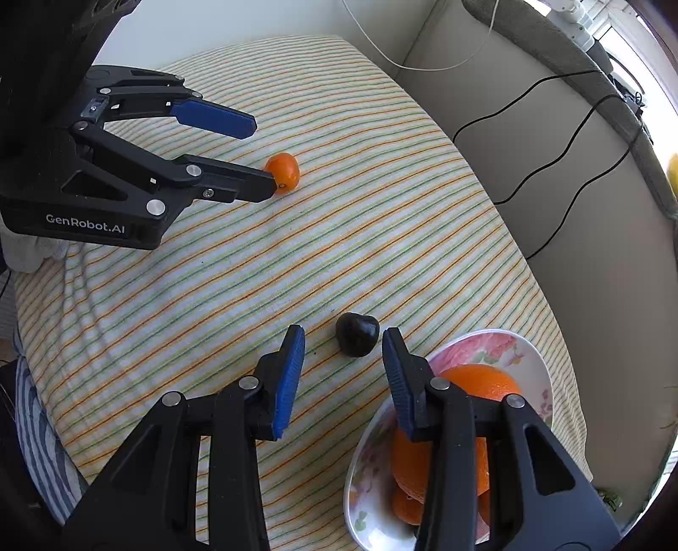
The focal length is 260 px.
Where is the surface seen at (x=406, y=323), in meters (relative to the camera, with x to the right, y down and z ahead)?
(0.041, 0.034, 0.158)

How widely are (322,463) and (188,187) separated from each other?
15.6 centimetres

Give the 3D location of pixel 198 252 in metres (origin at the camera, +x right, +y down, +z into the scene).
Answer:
(-0.083, -0.009, 0.137)

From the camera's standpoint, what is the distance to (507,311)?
0.181m

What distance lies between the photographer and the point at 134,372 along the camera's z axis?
10.5cm

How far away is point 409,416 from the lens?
0.067 metres

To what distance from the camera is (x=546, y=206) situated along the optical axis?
277mm

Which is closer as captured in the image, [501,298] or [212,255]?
[212,255]

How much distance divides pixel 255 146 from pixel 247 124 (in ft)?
0.083

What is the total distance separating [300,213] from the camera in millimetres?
161

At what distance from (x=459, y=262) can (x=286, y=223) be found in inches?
5.00

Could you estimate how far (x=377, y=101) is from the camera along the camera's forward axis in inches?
8.47

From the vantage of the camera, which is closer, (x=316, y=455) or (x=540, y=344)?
(x=316, y=455)

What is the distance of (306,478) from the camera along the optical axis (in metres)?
0.112

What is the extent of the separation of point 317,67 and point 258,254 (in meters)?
0.216

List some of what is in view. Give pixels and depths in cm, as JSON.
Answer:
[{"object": "dark plum", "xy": [357, 334], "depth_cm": 13.1}, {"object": "flowered bowl", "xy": [500, 343], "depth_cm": 13.8}]

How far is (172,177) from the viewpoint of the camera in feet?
0.270

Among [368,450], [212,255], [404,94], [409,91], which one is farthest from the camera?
[409,91]
